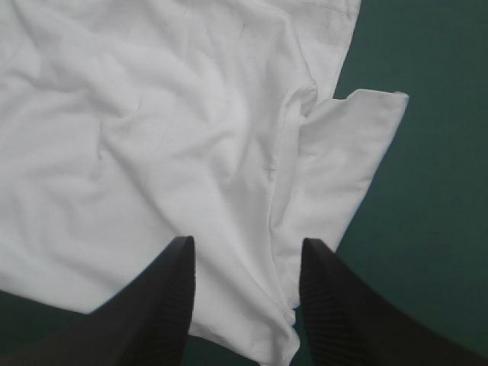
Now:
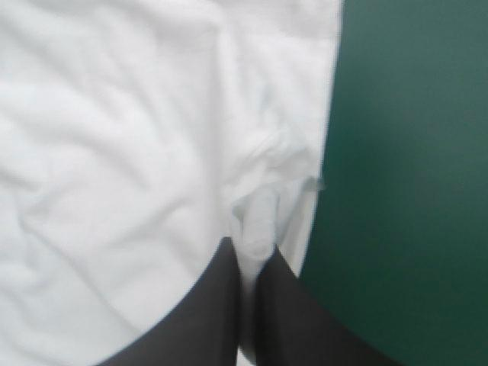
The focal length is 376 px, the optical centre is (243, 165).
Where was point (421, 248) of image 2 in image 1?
[383, 185]
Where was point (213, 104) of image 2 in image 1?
[265, 74]
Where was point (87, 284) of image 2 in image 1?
[140, 190]
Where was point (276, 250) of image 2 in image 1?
on the gripper
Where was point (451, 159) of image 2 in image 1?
[406, 127]
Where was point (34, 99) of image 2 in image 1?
[146, 53]
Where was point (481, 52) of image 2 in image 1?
[428, 67]
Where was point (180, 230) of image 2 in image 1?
[223, 154]
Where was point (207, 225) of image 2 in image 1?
[243, 153]
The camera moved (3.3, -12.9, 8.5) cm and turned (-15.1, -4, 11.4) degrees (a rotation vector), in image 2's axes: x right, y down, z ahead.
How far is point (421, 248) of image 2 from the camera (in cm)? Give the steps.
Same point in image 1: (383, 185)
Lens distortion: small
With the camera's turn undone = (383, 185) rotated by (15.1, 4, -11.4) degrees = (410, 51)
Shift in y = 51 - 248 = -197 px
Pixels from centre = 51 - 165 = -114 px
Depth = (focal length * move down - pixels from centre * move ahead) / shift = (376 * (-12.9) - (-114) * 8.5) / (-197) = (-4850.4 - (-969)) / (-197) = -3881.4 / (-197) = 19.7 cm
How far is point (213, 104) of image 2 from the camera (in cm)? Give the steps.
Same point in image 1: (265, 74)
Lens distortion: small
With the camera's turn undone = (265, 74) rotated by (15.1, 4, -11.4) degrees = (264, -47)
Shift in y = -47 - 104 = -151 px
Pixels from centre = -47 - 165 = -212 px
Depth = (focal length * move down - pixels from centre * move ahead) / shift = (376 * (-12.9) - (-212) * 8.5) / (-151) = (-4850.4 - (-1802)) / (-151) = -3048.4 / (-151) = 20.2 cm
